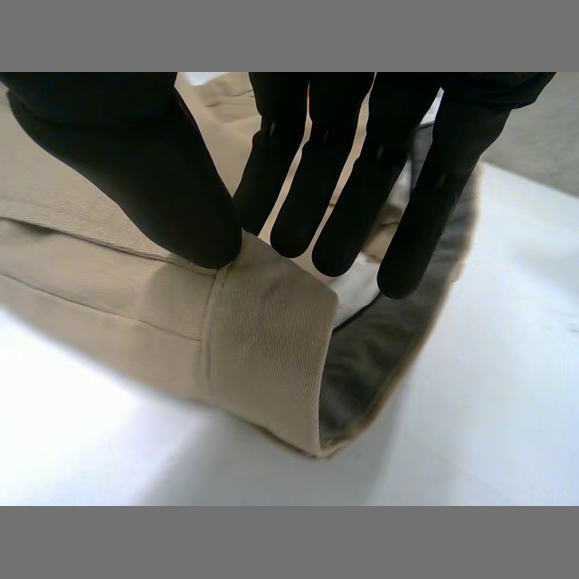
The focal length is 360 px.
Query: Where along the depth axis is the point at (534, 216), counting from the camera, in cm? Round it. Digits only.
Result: 38
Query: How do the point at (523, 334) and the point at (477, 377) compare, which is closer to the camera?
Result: point at (477, 377)
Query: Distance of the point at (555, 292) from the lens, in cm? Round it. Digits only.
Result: 26
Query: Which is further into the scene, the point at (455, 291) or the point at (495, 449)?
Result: point at (455, 291)
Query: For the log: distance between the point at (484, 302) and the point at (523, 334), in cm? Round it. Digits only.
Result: 3
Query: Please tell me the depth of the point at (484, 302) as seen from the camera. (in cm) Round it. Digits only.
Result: 24
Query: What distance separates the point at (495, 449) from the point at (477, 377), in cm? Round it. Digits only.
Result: 4
